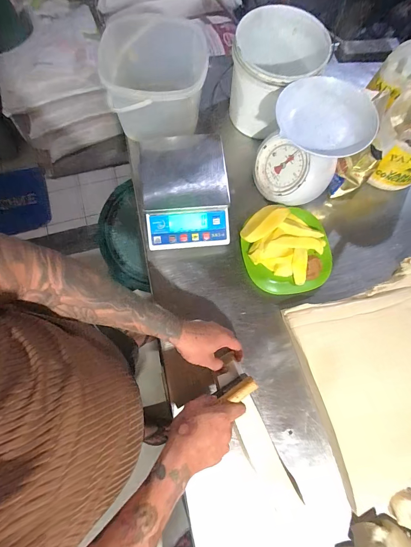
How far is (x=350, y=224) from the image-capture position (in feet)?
2.315

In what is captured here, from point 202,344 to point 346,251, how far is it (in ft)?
1.380

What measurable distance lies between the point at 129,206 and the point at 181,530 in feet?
4.279

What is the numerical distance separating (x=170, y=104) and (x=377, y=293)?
1.947 feet

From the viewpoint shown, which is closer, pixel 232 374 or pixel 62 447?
pixel 62 447

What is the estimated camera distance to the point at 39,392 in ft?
0.907

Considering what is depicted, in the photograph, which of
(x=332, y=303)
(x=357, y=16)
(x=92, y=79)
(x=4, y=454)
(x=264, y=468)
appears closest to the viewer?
(x=4, y=454)

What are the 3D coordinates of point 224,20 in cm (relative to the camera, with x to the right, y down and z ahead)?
(9.9, -132.5, 149.4)

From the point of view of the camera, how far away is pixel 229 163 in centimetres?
74.6

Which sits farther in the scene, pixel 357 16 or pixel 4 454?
pixel 357 16

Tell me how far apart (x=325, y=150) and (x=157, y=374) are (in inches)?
44.35

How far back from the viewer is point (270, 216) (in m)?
0.636

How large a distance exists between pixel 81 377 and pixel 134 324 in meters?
0.120

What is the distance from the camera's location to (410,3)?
4.868 feet

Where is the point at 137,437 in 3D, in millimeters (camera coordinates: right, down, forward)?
(-91, 221, 385)

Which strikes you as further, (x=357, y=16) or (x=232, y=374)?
(x=357, y=16)

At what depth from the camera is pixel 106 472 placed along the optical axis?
316 mm

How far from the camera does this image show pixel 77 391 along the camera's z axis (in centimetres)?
30.9

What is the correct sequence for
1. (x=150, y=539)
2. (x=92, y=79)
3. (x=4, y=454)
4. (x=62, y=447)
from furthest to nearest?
(x=92, y=79)
(x=150, y=539)
(x=62, y=447)
(x=4, y=454)

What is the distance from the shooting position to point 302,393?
57.8 cm

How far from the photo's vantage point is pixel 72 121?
1410 millimetres

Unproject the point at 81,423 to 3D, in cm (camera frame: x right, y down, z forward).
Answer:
(-12.9, 15.7, 29.7)

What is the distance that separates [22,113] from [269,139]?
1252mm
